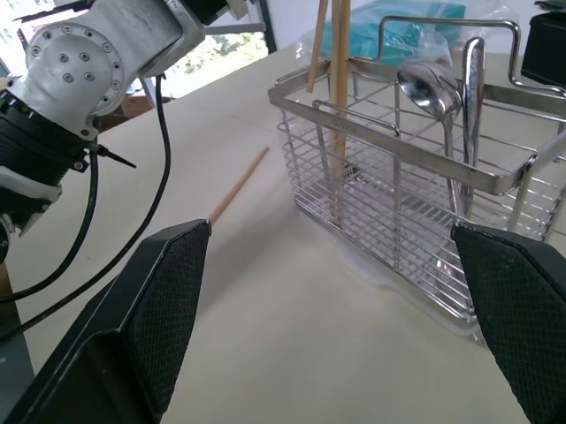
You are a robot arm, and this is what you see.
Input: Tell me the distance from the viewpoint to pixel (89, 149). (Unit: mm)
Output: Approximately 244 mm.
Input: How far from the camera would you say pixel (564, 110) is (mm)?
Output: Approximately 187 mm.
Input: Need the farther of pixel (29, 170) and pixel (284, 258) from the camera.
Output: Pixel (284, 258).
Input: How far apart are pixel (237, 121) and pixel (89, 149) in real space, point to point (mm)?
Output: Approximately 371 mm.
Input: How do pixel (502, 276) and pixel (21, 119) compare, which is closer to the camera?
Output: Pixel (502, 276).
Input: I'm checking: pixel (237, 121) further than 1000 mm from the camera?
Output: Nope.
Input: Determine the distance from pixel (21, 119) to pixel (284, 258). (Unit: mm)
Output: Approximately 224 mm.
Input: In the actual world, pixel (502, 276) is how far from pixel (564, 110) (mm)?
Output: Approximately 167 mm.
